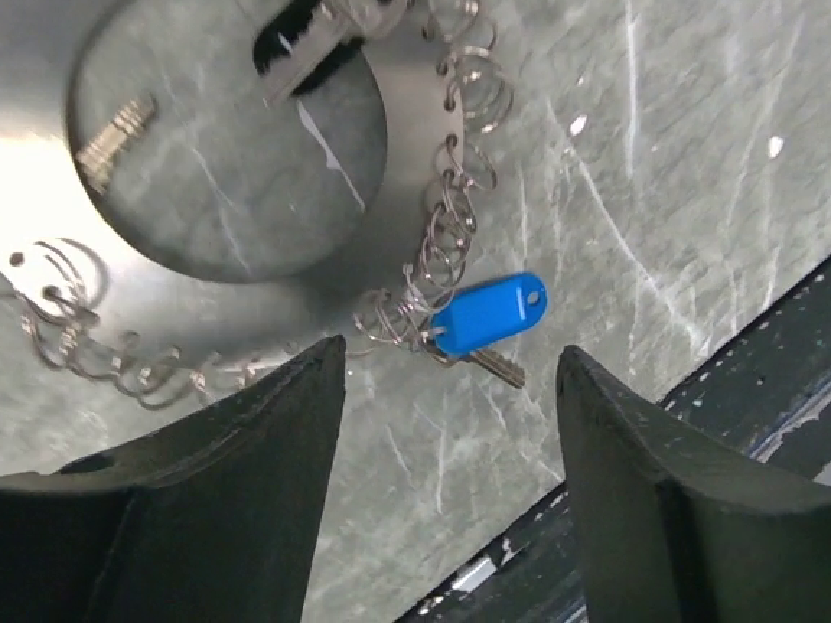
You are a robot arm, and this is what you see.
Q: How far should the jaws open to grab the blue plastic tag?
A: around 0.9 inches
